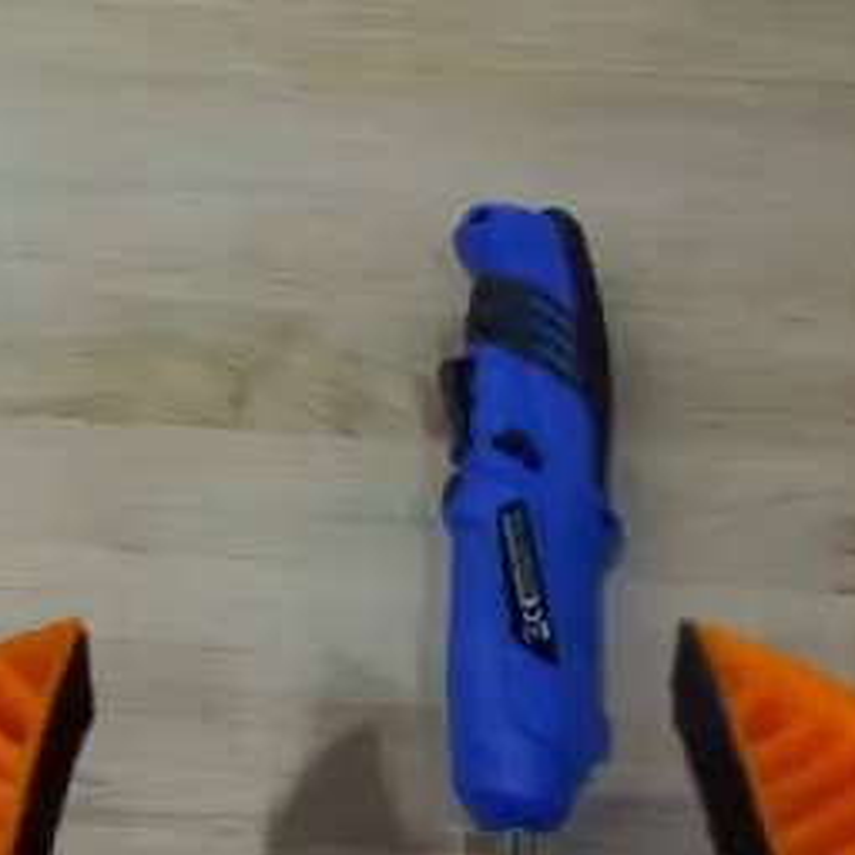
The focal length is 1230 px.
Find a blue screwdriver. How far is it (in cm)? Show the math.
Location: (531, 521)
Endpoints: (524, 208), (537, 835)
Size in pixels = sqrt((537 - 524)^2 + (835 - 208)^2) = 627 px
Actual size: about 20.2 cm
Distance from the camera = focal length * actual size / size in pixels = 1230 * 20.2 / 627 = 39.6 cm
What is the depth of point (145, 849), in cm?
39.7
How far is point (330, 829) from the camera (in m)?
0.396
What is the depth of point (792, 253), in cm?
43.7
